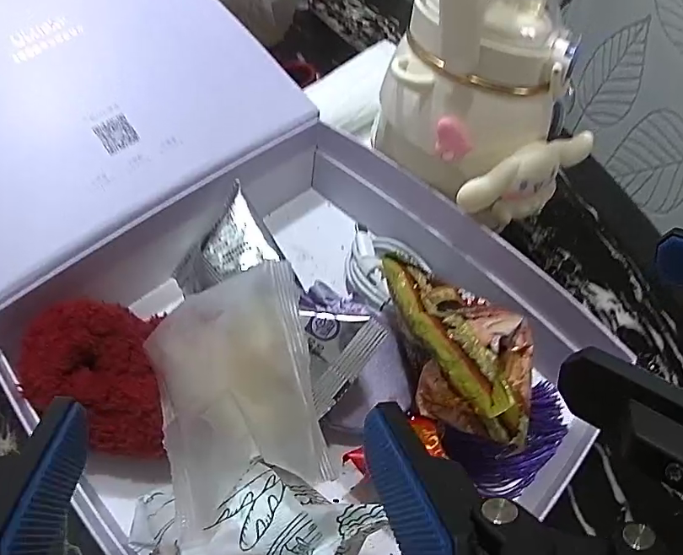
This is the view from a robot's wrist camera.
Query: Let me know the depth of the lilac box at pixel (518, 283). (Unit: inches) Just the number.
Result: 10.1
Query: Estimate the camera's range to pixel (497, 435). (Unit: inches) Just the number.
Result: 7.8
Query: In this photo, does pixel (288, 212) lie less than 30 inches from the point the shot was taken from? (Y/N)
Result: Y.
Query: Is pixel (588, 192) in front of pixel (94, 149), as seen from the camera? (Y/N)
Result: N.
Query: Need depth of pixel (614, 506) from the camera. (Unit: inches) Just the number.
Result: 9.2
Query: What's the camera depth reading for pixel (494, 513), in inches? Just the number.
Result: 3.2
